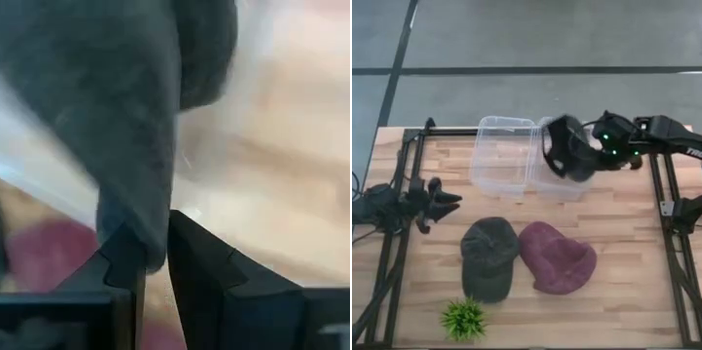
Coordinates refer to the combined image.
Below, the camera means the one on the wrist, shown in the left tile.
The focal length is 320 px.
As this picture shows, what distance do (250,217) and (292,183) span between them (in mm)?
50

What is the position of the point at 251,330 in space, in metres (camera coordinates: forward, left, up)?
(0.051, -0.012, -0.024)

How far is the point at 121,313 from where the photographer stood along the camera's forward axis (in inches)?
1.64

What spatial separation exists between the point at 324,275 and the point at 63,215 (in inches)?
11.20

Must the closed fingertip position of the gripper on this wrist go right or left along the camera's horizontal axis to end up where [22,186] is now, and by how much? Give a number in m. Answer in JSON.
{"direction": "left", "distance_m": 0.190}

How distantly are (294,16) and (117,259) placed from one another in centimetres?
29.9

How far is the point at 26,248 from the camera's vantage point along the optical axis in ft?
1.251

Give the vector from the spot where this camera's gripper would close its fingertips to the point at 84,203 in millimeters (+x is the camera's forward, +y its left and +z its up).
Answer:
(253, 102, -15)

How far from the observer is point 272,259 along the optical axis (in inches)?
12.71

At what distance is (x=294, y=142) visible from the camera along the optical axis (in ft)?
1.005

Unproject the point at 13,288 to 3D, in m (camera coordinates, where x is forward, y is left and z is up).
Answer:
(0.396, 0.217, -0.153)

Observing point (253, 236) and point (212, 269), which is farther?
point (253, 236)

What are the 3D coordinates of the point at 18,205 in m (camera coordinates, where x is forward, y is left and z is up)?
(0.387, 0.203, -0.040)

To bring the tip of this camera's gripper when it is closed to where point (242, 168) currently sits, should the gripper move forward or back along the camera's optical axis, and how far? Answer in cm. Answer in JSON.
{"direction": "forward", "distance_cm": 20.9}

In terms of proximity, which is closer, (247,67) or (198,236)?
(198,236)

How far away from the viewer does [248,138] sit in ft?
1.032

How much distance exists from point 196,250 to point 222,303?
0.018m

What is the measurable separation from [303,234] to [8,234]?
13.60 inches

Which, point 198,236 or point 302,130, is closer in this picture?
point 198,236

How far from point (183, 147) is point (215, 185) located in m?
0.050

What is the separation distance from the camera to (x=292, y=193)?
1.024 ft

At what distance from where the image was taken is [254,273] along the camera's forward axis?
0.218ft

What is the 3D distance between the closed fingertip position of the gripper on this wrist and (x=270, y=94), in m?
0.235

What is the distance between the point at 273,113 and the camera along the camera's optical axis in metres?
0.307

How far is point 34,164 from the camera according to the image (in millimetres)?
372
